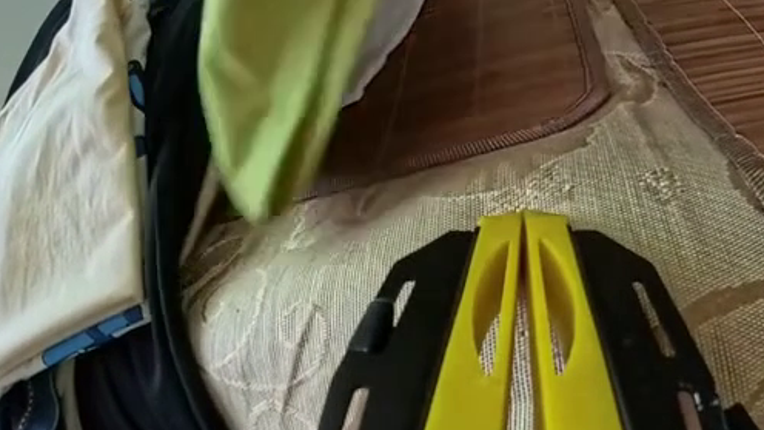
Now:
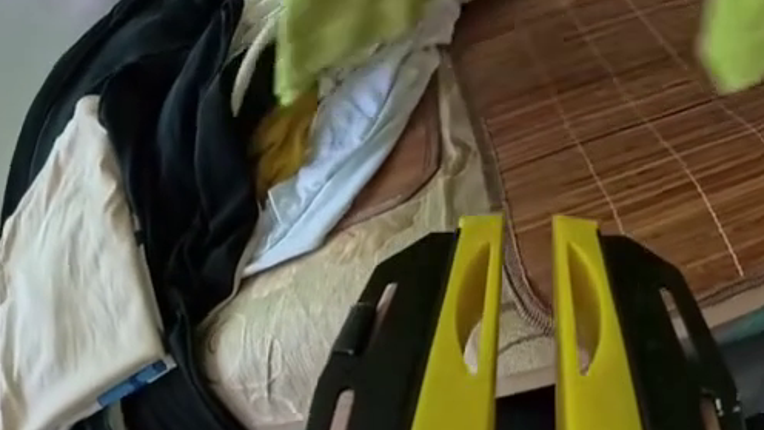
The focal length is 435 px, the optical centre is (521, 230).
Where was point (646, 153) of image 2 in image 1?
out of view
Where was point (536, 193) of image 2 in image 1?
out of view
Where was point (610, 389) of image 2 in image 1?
moved
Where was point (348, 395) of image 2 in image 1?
on the gripper
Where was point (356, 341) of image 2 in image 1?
on the gripper
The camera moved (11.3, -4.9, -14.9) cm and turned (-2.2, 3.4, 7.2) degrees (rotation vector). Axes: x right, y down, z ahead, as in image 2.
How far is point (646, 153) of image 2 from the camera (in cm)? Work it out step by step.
In image 1: out of view, so can't triangulate
Depth by eye: about 36.7 cm
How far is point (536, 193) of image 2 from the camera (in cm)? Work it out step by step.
In image 1: out of view, so can't triangulate
Depth by eye: about 37.5 cm
